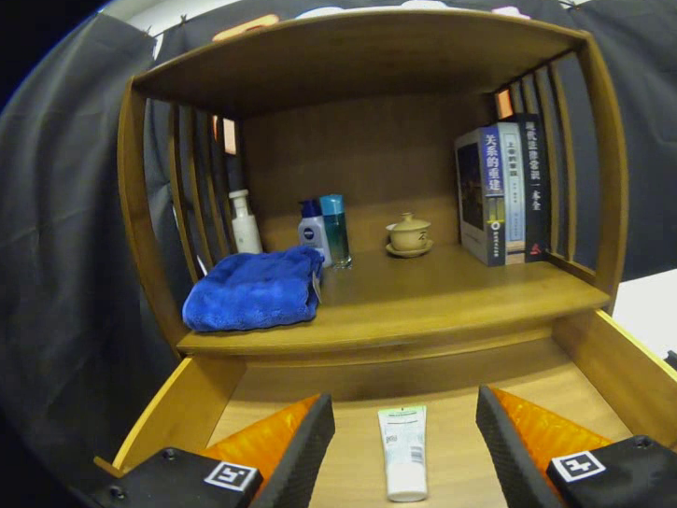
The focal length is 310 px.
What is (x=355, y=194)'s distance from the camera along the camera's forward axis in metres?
0.650

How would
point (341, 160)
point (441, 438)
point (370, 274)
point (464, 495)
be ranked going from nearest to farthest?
1. point (464, 495)
2. point (441, 438)
3. point (370, 274)
4. point (341, 160)

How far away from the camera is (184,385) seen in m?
0.324

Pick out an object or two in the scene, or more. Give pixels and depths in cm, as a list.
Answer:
- pulled-out drawer (641, 374): 16.7 cm
- white bottle (246, 221): 57.0 cm
- folded blue towel (254, 290): 37.4 cm
- countertop (450, 295): 37.2 cm
- white tube (402, 452): 24.3 cm
- little lidded teacup (409, 234): 55.5 cm

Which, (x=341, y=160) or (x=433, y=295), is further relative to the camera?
(x=341, y=160)

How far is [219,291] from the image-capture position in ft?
1.271

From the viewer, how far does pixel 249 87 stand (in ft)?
1.408

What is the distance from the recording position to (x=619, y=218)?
0.235 m

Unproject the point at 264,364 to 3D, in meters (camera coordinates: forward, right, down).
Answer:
(0.471, -0.131, 0.206)

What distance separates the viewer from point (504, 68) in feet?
1.212

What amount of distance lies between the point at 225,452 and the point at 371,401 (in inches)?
12.20

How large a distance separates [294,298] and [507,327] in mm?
246

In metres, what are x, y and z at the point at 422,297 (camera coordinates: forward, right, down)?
(0.382, 0.108, 0.065)

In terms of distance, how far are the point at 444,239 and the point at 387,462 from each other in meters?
0.533

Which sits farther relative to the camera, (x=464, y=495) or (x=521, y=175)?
(x=521, y=175)

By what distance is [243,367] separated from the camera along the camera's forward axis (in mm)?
466

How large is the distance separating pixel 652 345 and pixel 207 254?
79.2cm

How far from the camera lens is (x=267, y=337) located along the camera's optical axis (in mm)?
348
